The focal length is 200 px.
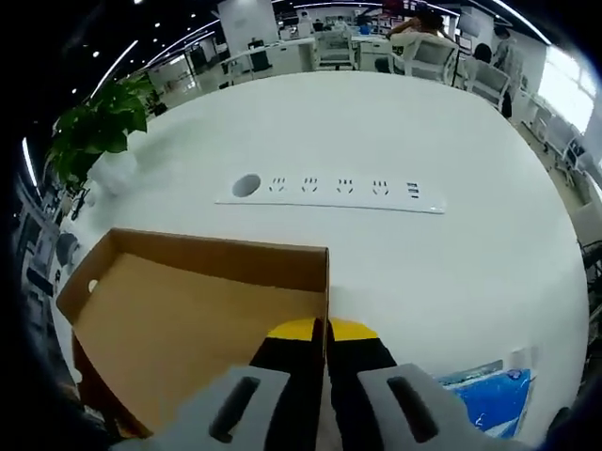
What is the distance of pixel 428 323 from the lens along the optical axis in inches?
5.48

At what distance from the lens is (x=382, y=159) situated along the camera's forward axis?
0.246m

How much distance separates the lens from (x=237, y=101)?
44.0cm

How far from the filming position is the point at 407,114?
0.315m

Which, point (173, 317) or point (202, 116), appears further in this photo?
point (202, 116)

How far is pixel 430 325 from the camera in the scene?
0.453 feet

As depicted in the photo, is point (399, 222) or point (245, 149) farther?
point (245, 149)

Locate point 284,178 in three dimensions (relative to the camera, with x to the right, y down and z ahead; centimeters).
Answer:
(-4.0, -6.4, 24.2)

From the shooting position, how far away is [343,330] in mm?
92

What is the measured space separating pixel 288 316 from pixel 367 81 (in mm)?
593

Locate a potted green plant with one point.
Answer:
[95, 131]

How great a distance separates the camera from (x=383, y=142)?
267 mm

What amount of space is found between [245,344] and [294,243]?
0.106 meters

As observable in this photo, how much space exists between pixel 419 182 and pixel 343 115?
199mm

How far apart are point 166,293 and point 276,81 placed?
656 millimetres

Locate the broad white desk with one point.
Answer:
(490, 254)

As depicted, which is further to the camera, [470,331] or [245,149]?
[245,149]

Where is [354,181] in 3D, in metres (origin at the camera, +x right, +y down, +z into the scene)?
(0.045, -0.057, 0.228)

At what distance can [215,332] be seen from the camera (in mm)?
136
